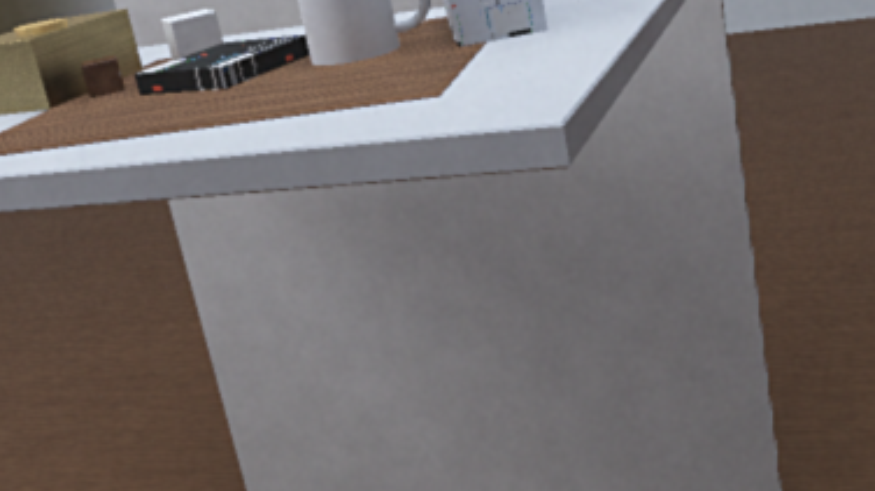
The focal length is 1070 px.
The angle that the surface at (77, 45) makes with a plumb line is 0°.
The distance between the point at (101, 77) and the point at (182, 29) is 10.8cm.
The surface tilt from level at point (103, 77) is 90°.
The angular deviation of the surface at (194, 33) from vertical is 0°.
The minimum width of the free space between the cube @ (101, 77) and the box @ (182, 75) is 4.6cm.
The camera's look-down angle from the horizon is 20°.
